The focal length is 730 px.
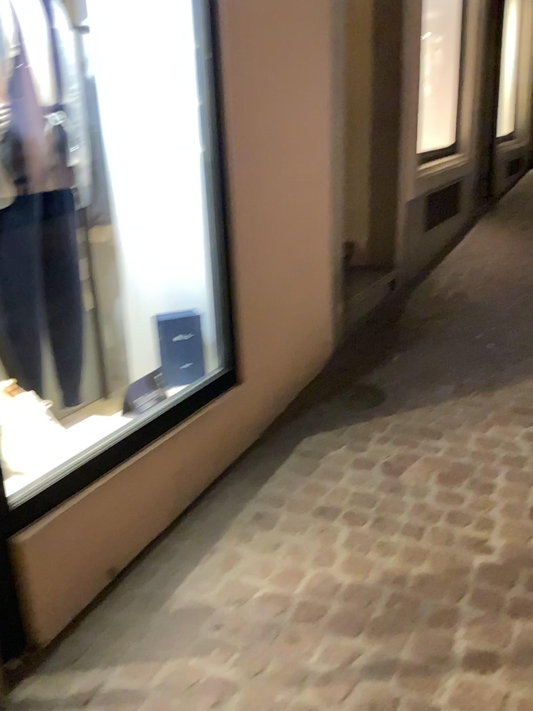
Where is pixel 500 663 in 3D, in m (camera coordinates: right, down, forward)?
(0.55, 0.72, 1.70)

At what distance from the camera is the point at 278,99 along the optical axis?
288cm

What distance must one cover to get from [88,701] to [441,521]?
1.16 metres

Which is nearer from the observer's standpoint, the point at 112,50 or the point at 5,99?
the point at 5,99

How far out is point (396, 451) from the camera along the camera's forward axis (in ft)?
8.93

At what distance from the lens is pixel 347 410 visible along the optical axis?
3.10 metres

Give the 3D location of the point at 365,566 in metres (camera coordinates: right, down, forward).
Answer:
(0.28, 0.60, 2.07)

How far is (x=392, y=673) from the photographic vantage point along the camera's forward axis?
168 centimetres

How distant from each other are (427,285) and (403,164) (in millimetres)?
766

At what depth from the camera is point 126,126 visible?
2.60m

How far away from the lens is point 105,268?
145 inches

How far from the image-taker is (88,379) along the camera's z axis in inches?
148

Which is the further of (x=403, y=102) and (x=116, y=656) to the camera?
(x=403, y=102)

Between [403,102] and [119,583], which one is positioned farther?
[403,102]

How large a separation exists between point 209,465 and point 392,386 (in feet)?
3.56

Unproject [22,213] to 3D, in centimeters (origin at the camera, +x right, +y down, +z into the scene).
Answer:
(-78, -46, 239)

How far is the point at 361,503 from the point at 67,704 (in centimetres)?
111

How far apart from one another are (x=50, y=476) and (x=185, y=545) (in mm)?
523

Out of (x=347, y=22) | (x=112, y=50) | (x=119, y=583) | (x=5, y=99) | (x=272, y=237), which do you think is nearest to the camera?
(x=119, y=583)

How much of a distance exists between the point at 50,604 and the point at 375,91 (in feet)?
11.7

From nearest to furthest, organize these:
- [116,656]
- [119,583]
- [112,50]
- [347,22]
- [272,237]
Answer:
[116,656] → [119,583] → [112,50] → [272,237] → [347,22]

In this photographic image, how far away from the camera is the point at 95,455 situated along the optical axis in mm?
2023

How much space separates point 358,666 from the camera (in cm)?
171
